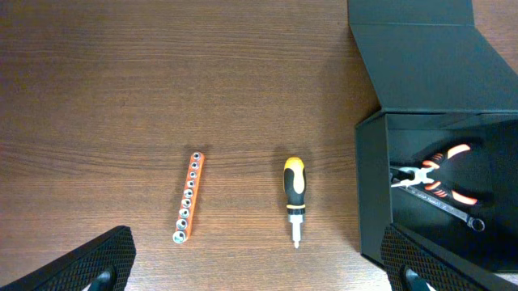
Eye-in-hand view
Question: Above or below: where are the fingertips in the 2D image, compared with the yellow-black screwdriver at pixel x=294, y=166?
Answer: below

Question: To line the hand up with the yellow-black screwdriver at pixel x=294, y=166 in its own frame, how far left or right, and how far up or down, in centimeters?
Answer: 4.5 to the right, 10.3 down

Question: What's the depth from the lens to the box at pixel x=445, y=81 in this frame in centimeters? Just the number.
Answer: 33.6

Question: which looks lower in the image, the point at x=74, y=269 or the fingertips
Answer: the point at x=74, y=269

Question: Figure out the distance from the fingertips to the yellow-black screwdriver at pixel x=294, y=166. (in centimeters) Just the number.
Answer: 25.4

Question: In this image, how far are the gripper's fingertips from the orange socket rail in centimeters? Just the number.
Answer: 27.5

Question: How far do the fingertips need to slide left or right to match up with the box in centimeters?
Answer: 24.0 to the right

